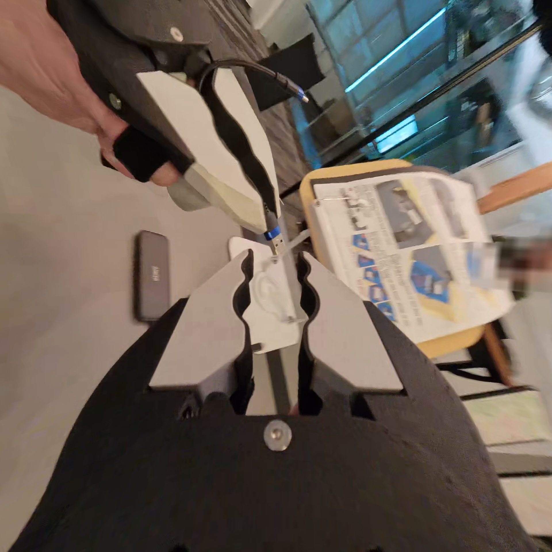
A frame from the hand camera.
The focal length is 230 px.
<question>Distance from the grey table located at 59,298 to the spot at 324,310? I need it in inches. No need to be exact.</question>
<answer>Just about 10 inches.</answer>
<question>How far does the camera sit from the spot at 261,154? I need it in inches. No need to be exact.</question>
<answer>6 inches.</answer>
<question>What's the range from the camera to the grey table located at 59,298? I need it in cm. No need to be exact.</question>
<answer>Estimated at 22 centimeters.</answer>
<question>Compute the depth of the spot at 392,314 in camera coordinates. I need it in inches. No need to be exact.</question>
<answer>Somewhere near 14 inches.</answer>
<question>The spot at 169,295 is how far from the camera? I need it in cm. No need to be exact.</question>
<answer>Looks like 30 centimeters.</answer>
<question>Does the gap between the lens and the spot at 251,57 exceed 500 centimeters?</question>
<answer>no</answer>
